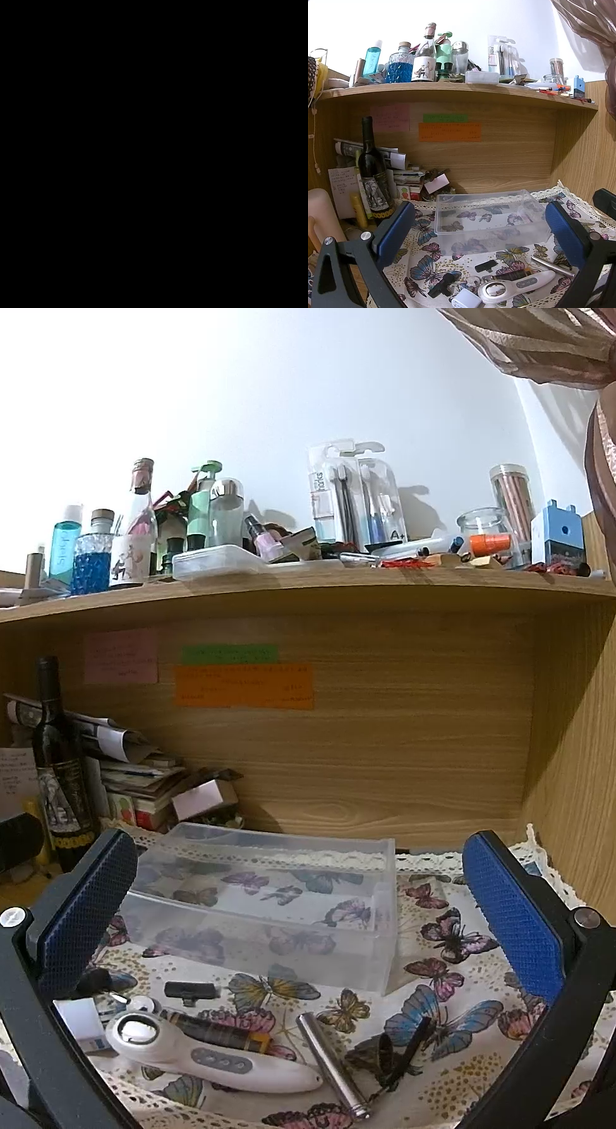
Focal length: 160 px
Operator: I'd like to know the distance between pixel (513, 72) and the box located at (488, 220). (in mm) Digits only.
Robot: 479
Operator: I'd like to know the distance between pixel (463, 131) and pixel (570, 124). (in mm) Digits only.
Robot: 388
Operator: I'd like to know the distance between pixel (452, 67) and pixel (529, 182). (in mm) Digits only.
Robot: 510
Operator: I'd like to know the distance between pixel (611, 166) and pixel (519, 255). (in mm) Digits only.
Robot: 353
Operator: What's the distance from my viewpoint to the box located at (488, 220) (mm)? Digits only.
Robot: 413
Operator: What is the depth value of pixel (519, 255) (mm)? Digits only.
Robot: 271
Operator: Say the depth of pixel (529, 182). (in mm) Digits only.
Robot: 595
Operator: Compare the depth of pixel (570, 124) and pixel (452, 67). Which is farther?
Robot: pixel (570, 124)
